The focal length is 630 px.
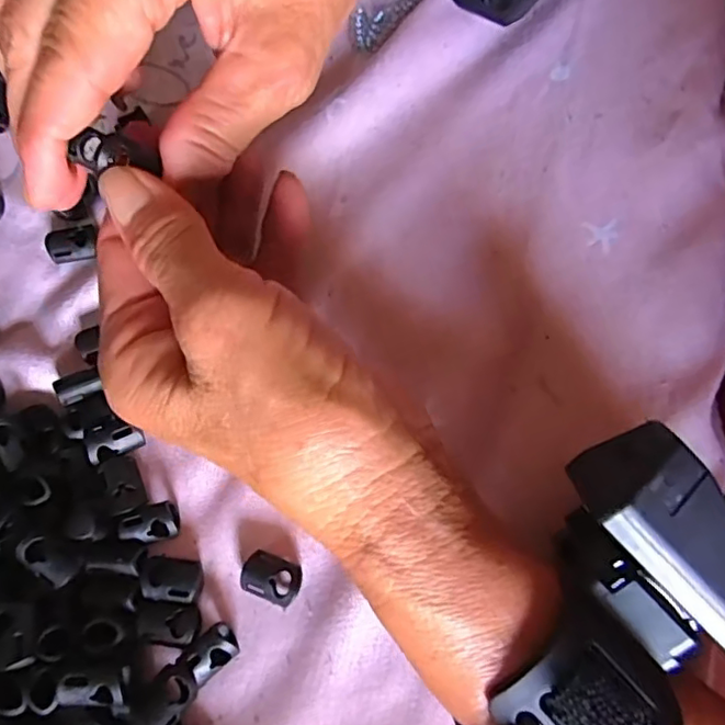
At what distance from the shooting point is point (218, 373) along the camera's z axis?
0.15 m

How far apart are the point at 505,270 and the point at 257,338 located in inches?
5.08

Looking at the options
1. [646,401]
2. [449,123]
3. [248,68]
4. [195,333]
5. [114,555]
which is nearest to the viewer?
[195,333]

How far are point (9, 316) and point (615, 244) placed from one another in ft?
0.78

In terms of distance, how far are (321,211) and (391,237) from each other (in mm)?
30

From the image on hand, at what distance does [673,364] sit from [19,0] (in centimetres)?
23.7

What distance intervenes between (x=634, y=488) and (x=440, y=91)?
7.07 inches

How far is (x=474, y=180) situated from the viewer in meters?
0.25

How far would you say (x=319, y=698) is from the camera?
0.20 meters

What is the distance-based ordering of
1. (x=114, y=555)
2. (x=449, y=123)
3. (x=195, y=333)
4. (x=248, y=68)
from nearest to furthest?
(x=195, y=333)
(x=248, y=68)
(x=114, y=555)
(x=449, y=123)

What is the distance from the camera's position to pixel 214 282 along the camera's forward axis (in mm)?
151

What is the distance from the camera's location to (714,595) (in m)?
0.17

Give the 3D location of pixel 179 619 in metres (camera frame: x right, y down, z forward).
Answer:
(-0.062, 0.086, 0.206)

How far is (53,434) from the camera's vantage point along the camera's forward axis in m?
0.22

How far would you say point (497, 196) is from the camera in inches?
9.88

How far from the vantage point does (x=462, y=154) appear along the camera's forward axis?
0.26 metres

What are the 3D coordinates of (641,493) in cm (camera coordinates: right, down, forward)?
(7.0, 3.3, 16.4)

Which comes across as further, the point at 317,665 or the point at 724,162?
the point at 724,162

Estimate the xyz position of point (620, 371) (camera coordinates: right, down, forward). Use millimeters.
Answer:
(93, 3, 234)

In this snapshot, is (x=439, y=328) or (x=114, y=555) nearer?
(x=114, y=555)

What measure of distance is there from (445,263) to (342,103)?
0.08 m

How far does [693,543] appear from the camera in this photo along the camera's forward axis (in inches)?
6.51

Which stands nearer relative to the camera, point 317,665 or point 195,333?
point 195,333
